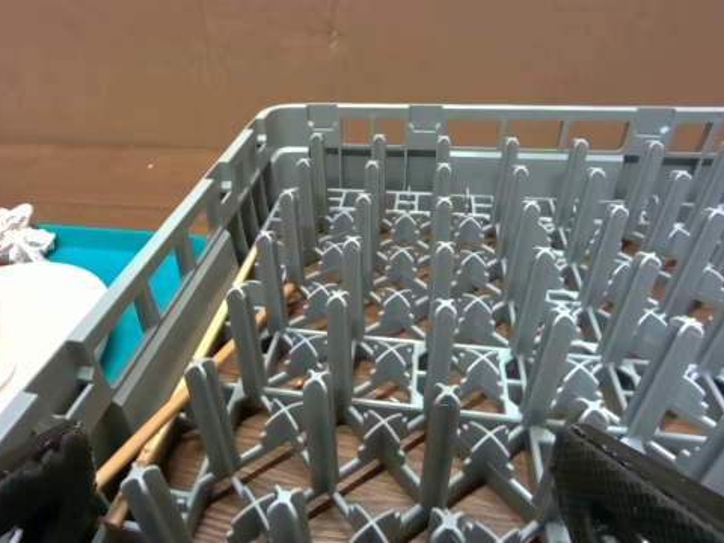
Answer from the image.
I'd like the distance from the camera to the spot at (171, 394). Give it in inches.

11

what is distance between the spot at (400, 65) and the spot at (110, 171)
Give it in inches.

15

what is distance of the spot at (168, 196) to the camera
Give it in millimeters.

534

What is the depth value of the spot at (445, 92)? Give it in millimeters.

570

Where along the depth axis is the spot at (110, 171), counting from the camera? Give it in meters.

0.60

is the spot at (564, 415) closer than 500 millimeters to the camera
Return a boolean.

true

